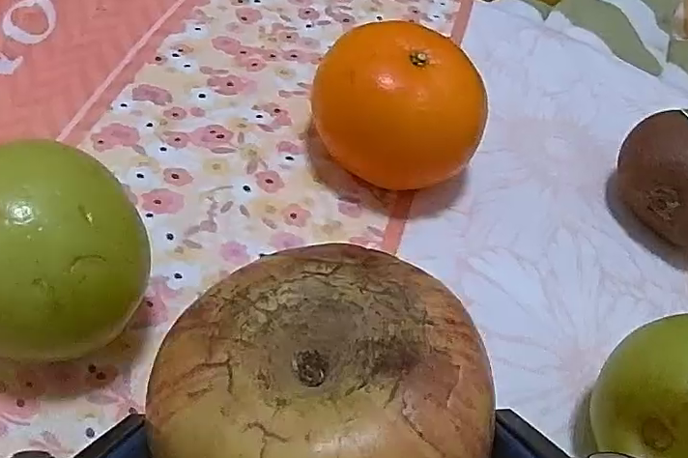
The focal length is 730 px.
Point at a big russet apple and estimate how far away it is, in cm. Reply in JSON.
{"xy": [320, 413], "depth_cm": 11.9}
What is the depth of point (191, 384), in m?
0.127
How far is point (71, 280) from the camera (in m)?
0.155
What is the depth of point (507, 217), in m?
0.245
